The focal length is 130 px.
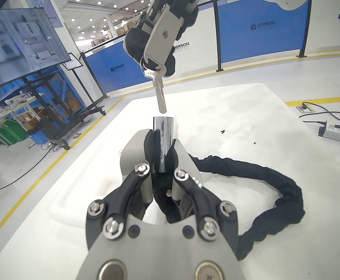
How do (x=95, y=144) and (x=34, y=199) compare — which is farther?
(x=34, y=199)

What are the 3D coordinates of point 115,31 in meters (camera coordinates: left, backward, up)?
(1.487, -3.777, 3.484)

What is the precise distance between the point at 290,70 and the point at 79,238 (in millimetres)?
2896

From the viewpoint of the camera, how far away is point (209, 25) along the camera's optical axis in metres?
2.069

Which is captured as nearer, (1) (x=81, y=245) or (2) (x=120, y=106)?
(1) (x=81, y=245)

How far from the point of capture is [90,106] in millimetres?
2977

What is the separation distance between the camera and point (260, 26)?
73.99 inches

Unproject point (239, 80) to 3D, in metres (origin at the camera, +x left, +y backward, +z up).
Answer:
(-1.220, -1.967, 1.000)

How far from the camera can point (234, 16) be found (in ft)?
6.174

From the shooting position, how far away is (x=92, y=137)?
6.058 feet

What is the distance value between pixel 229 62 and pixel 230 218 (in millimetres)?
3062

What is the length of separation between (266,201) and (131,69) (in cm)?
336.2

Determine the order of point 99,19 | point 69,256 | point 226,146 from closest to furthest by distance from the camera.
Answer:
point 69,256 < point 226,146 < point 99,19

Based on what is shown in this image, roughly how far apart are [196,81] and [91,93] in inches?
99.83

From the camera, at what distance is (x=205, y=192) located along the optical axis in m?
0.077

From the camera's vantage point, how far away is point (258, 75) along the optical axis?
1.891 meters

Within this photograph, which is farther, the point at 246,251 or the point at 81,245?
the point at 81,245

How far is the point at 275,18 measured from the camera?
1742 mm

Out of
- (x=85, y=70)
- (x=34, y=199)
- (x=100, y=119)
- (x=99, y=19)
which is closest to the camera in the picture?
(x=34, y=199)

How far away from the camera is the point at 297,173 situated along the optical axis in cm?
19.3

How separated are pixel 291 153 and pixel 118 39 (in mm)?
3351

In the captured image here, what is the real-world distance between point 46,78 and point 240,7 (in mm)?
3157

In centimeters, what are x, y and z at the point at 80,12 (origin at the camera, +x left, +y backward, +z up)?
(227.8, -314.2, 360.7)
